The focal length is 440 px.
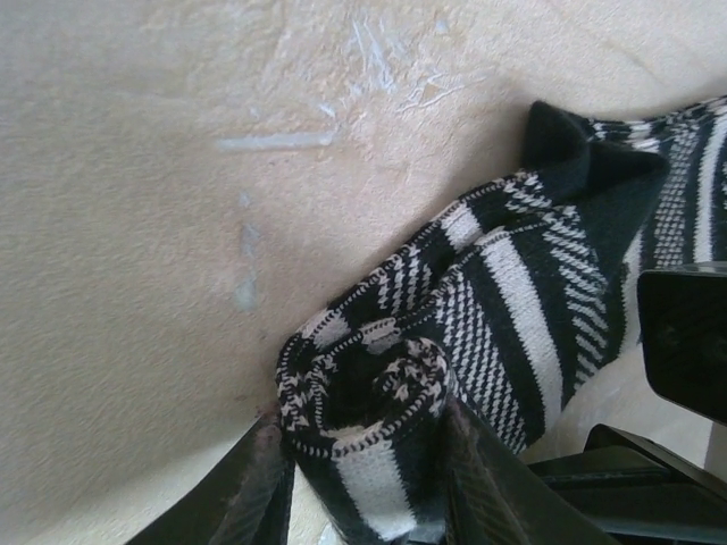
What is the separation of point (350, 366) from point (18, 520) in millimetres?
68

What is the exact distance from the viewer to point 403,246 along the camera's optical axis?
10.9 centimetres

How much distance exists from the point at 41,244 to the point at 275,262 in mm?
41

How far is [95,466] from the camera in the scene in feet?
0.28

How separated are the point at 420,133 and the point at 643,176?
7.0 cm

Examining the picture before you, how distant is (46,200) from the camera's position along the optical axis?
72 mm

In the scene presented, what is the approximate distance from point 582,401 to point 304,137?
0.15m

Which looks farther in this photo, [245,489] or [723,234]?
[723,234]

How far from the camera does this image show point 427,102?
0.339 ft

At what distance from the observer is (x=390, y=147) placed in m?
0.10

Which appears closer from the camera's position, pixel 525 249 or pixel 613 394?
pixel 525 249

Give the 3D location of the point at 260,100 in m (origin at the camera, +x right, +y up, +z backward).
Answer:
(-0.019, 0.032, -0.085)

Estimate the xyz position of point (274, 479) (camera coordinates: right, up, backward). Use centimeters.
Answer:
(-1.4, -3.4, -7.1)

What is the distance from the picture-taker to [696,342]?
0.409 ft

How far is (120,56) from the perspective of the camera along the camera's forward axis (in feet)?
0.24

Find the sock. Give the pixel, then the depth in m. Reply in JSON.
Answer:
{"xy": [511, 295], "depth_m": 0.118}

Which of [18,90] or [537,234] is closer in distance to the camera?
[18,90]

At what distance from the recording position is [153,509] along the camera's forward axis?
95mm
